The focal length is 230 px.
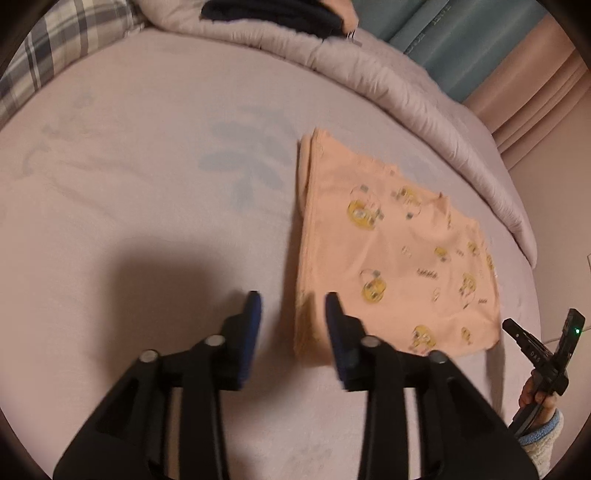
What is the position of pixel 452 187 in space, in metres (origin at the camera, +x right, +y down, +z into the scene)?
(0.309, -0.109, 0.359)

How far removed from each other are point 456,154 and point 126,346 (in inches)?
22.94

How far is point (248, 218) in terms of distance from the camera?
15.9cm

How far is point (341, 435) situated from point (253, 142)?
0.25m

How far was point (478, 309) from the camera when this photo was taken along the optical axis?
22.4 cm

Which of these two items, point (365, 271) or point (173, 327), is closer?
point (173, 327)

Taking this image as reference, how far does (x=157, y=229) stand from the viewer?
0.13 meters

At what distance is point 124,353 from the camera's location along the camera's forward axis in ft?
0.30

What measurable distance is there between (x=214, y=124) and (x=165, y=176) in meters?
0.08

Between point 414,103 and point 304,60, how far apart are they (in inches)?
8.86

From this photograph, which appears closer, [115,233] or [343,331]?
[343,331]

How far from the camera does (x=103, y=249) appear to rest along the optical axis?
0.349ft

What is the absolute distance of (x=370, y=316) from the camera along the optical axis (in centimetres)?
15.9

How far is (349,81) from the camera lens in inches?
13.13

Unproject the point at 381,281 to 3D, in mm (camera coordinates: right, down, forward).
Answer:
(70, 31, 172)

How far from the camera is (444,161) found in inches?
15.78

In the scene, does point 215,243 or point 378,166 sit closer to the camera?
point 215,243

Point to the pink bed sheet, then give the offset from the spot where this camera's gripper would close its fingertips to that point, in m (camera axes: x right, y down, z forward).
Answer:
[148, 203], offset (-0.101, -0.062, 0.001)
